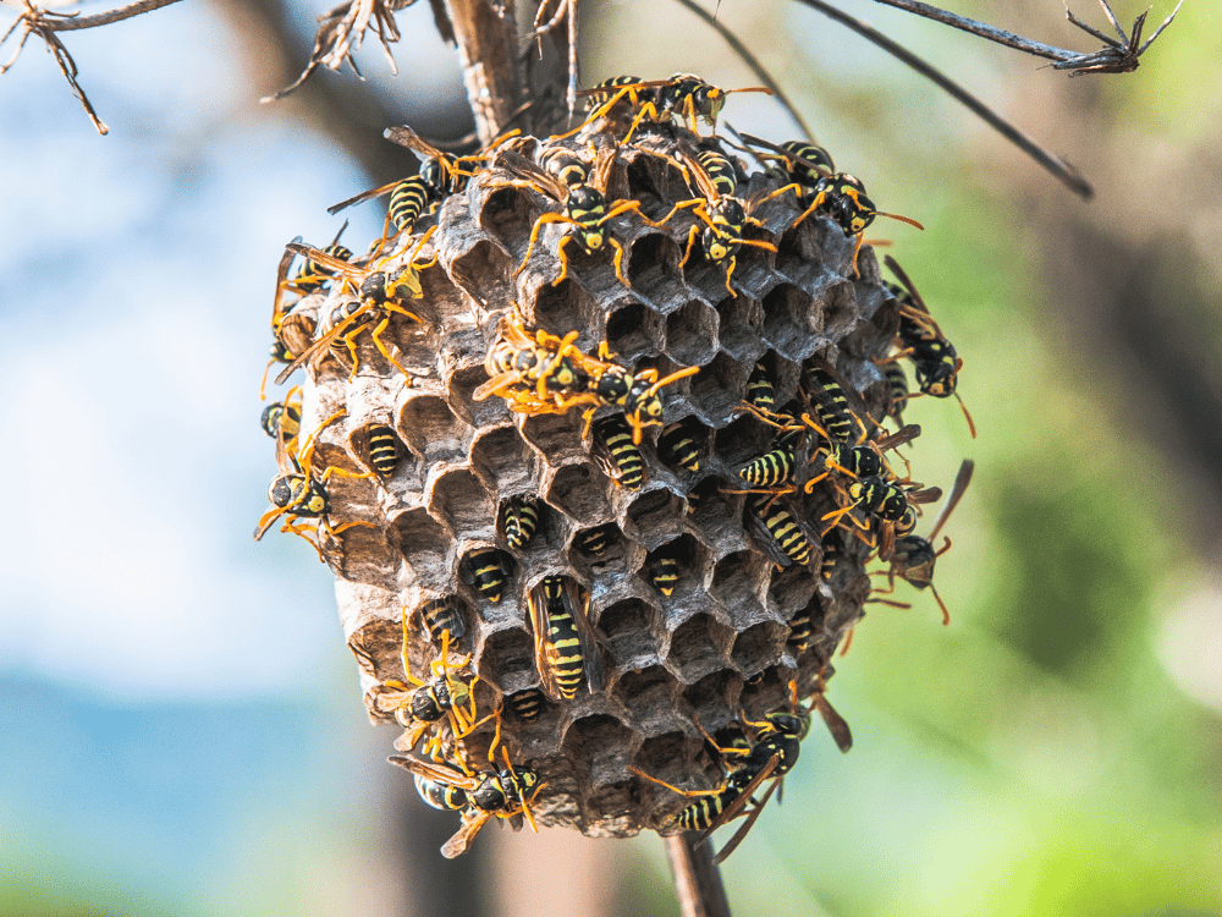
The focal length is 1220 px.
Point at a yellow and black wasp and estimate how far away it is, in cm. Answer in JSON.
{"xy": [659, 100], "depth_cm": 11.4}
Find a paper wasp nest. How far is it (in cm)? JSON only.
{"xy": [574, 488], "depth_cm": 11.2}
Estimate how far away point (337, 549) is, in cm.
11.7
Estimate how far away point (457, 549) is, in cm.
11.2
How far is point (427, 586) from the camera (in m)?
0.114
